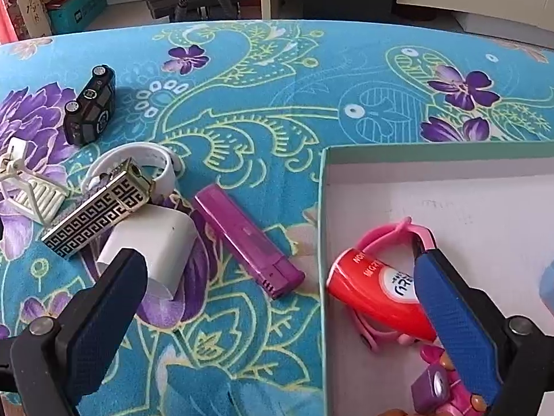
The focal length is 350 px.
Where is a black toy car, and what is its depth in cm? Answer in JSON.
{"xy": [89, 103], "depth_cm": 23.9}
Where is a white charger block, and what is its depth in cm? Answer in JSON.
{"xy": [153, 246], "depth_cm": 16.4}
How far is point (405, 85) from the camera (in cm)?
27.3
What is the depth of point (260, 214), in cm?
20.3
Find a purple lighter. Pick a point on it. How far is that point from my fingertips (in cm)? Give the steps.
Where the fingertips would meet: pixel (280, 252), depth ≈ 12.9 cm
Purple lighter: pixel (248, 240), depth ≈ 18.3 cm
Forward = object depth - fingertip depth = 18.3 - 12.9 = 5.4 cm
Right of the fingertips ≈ -1.7 cm
Down from the fingertips ≈ 0.9 cm
Straight-line distance = √(forward² + right² + down²) = √(5.4² + (-1.7)² + 0.9²) = 5.7 cm
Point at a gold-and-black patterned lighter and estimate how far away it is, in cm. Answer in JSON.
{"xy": [102, 214], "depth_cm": 17.0}
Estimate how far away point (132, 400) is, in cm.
12.7
